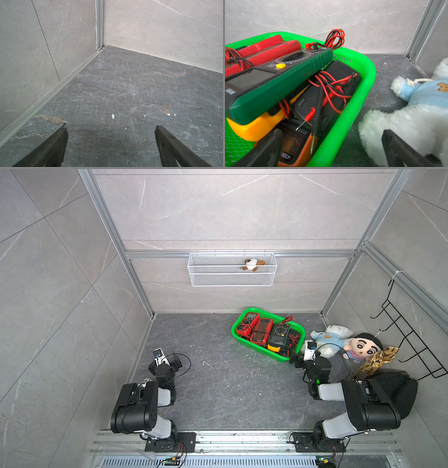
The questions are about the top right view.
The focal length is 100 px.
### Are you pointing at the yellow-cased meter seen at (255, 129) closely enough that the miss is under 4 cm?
No.

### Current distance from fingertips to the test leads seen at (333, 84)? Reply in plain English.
It's 7.6 cm.

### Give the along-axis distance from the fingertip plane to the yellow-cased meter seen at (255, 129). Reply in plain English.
1.9 cm more.

